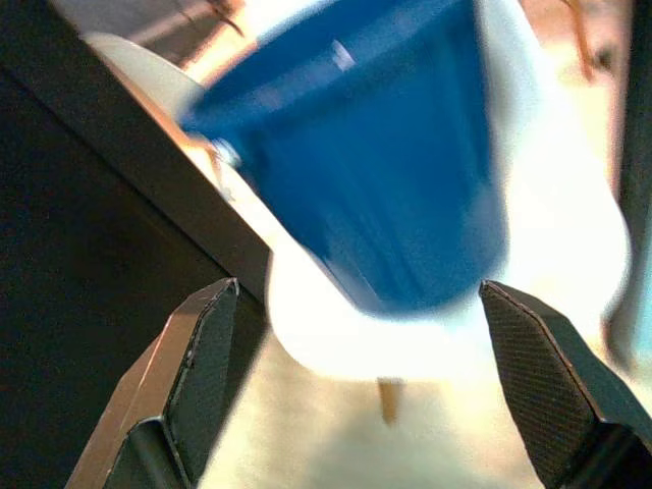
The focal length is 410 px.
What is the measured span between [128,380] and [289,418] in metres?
0.963

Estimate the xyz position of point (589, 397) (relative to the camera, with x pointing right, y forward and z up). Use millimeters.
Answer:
(45, 71, -27)

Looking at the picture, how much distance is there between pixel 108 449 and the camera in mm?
62

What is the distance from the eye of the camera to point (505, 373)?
92 mm

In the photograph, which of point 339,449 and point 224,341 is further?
point 339,449

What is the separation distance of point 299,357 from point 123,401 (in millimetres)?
485

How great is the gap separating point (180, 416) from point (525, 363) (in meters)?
0.068

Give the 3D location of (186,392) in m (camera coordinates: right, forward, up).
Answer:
(-0.025, 0.073, -0.027)

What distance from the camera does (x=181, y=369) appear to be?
0.243 ft

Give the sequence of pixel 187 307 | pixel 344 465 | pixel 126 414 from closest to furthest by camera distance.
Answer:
1. pixel 126 414
2. pixel 187 307
3. pixel 344 465

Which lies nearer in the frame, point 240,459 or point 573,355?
point 573,355

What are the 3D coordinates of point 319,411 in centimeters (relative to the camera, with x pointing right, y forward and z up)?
(-1.6, 93.3, -38.7)

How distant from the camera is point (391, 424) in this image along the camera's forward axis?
0.827m

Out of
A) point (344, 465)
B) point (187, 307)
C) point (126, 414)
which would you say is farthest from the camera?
point (344, 465)

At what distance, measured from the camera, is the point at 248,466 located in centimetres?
90.7

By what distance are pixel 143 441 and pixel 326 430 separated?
0.906 meters

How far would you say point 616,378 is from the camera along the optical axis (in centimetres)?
7.7

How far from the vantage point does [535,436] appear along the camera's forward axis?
0.075 m

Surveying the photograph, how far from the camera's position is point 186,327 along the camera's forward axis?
0.083 meters

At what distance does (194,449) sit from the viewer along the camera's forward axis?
7.6cm

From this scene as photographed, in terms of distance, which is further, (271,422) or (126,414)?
(271,422)
